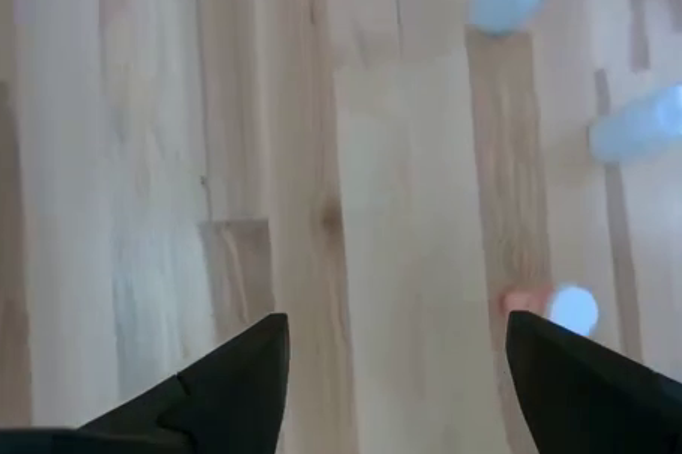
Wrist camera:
- What's the horizontal offset of the orange-capped bottle @ (562, 309) from the tool tip in this view? No need to be exact.
- Roughly 10 centimetres right.
- How far does the hand need to go straight ahead to be even with the orange-capped bottle @ (562, 309)? No need to be exact.
- 13 centimetres ahead.
